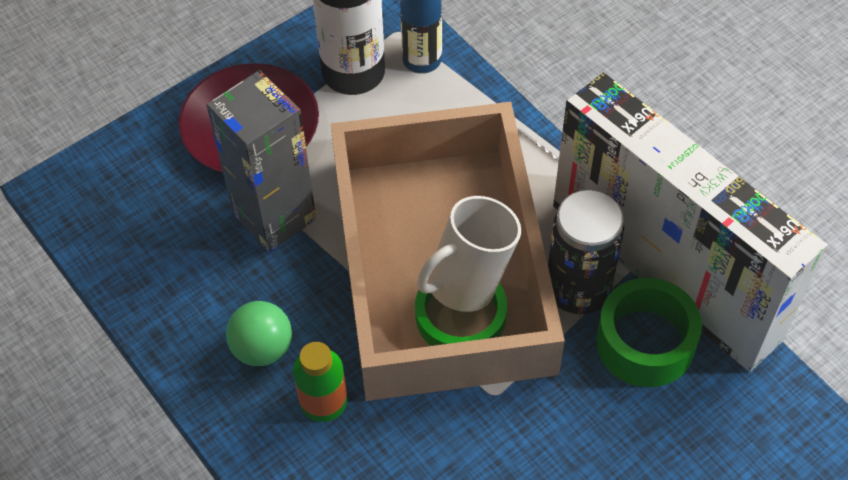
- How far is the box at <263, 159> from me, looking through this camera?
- Looking through the camera, the box at <263, 159> is about 1.31 metres away.
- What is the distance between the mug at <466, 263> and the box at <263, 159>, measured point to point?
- The distance of the mug at <466, 263> from the box at <263, 159> is about 0.23 metres.
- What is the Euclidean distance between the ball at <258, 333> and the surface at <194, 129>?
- Measured in 3D, the distance from the ball at <258, 333> to the surface at <194, 129> is 0.31 metres.
